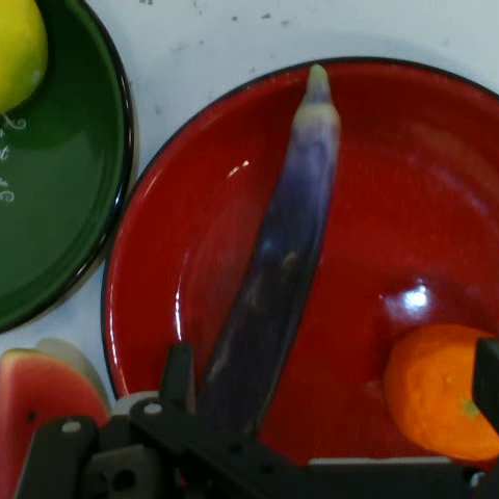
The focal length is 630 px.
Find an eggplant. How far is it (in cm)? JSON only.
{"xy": [282, 250], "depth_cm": 30.2}
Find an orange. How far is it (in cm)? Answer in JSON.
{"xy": [432, 391], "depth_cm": 27.0}
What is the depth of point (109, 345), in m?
0.323
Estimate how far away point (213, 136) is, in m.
0.329
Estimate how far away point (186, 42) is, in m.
0.363
